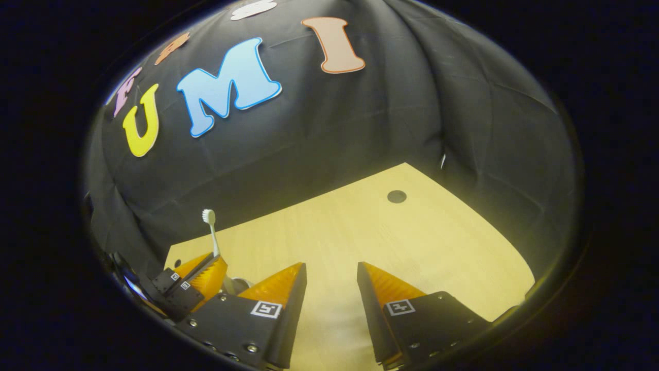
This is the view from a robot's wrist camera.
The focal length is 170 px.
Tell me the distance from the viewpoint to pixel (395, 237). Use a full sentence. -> From where the picture was taken, pixel (395, 237) is about 34.2 centimetres away.
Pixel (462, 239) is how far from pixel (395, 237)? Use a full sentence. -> The 3D distance between pixel (395, 237) and pixel (462, 239) comes to 16.2 centimetres.
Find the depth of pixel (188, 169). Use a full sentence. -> From the lens, pixel (188, 169) is about 46.5 centimetres away.
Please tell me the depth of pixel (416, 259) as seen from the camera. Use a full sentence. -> The camera sees pixel (416, 259) at a depth of 28.3 centimetres.
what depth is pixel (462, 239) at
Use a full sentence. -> The range from the camera to pixel (462, 239) is 27.1 centimetres.
